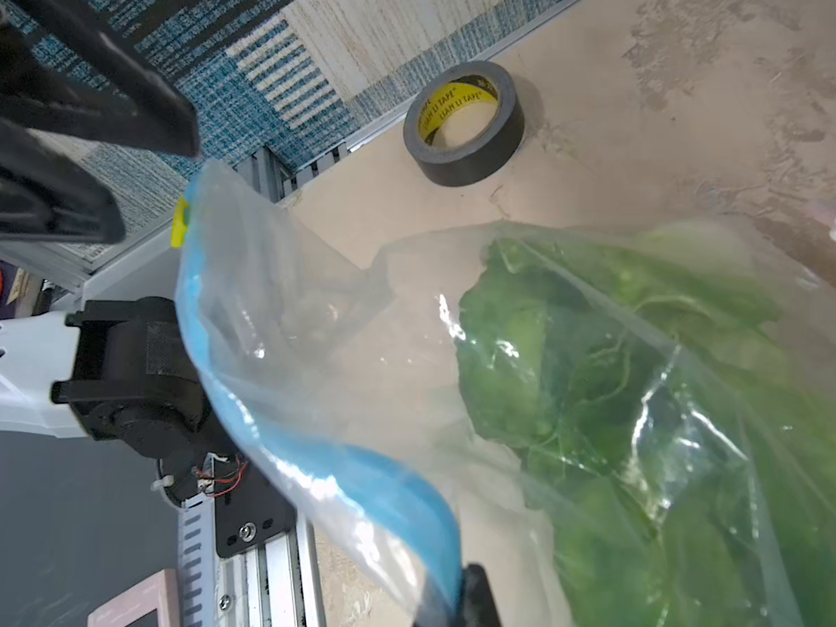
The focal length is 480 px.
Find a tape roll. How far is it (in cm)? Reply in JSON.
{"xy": [473, 82], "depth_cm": 43.8}
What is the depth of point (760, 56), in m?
0.36
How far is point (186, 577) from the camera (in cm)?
39.0
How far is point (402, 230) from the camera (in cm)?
43.9
